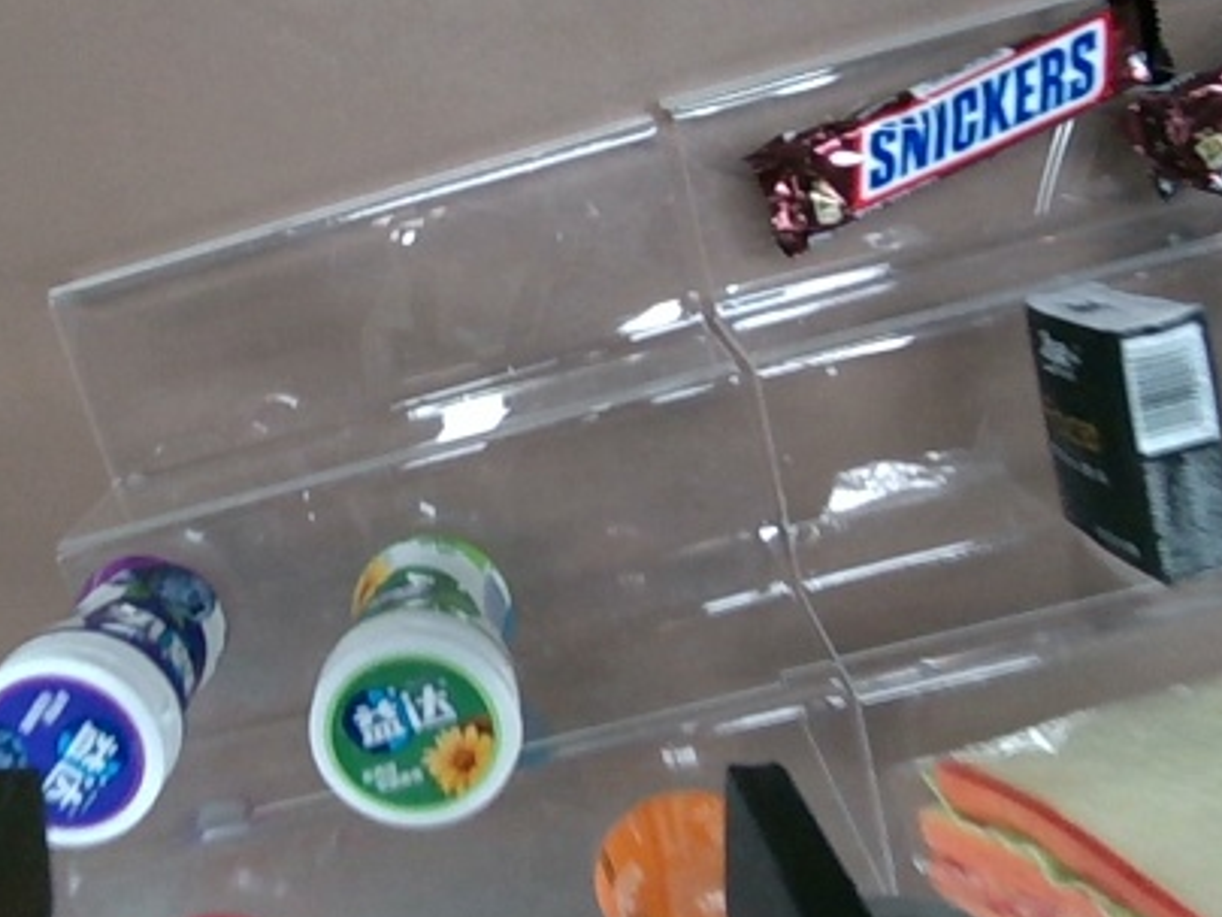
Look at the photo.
Query: In comparison with the green gum, is the purple-lidded bottle positioned left or right in the photo?
Result: left
Query: Is the green gum less than 20 mm in width? True or false?
Result: false
